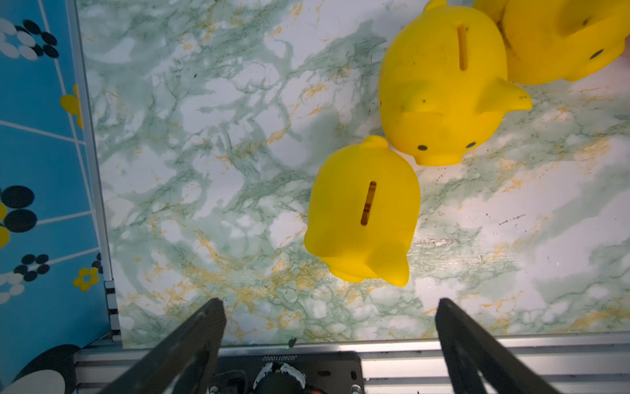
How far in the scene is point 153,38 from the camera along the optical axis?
0.287 meters

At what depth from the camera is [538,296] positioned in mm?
240

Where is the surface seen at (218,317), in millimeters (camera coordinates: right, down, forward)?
(-46, 53, 94)

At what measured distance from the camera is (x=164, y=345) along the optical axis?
0.068m

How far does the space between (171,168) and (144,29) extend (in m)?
0.173

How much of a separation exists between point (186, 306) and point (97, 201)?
0.189 meters

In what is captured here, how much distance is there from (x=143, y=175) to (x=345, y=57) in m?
0.300

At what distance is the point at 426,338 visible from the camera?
0.260 metres

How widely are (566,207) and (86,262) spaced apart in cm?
60.8

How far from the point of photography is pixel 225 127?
0.279 m

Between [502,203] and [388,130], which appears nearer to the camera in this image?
[388,130]

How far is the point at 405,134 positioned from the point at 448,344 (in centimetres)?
13.4

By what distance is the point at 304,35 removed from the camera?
0.261 meters

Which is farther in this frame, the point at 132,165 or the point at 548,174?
the point at 132,165

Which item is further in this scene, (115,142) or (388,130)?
(115,142)

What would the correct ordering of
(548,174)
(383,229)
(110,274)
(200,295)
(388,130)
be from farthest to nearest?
(110,274), (200,295), (548,174), (388,130), (383,229)

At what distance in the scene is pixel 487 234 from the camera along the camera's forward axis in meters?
0.244

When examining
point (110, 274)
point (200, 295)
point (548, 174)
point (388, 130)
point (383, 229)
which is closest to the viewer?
point (383, 229)

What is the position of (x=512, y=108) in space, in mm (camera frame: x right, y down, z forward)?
(119, -46, 141)

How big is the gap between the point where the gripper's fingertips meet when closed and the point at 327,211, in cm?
8.2

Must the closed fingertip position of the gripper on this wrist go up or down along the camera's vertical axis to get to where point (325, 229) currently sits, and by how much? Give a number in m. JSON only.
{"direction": "up", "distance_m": 0.019}

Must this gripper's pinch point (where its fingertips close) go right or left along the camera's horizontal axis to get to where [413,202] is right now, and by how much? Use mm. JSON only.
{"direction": "right", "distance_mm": 70}

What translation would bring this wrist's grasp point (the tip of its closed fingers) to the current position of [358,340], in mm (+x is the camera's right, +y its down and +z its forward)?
(40, 127, 175)

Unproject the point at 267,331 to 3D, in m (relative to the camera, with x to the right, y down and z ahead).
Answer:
(-0.074, 0.175, 0.284)

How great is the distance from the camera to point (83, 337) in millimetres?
312

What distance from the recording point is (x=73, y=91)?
31.1 centimetres

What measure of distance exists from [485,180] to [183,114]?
14.59 inches
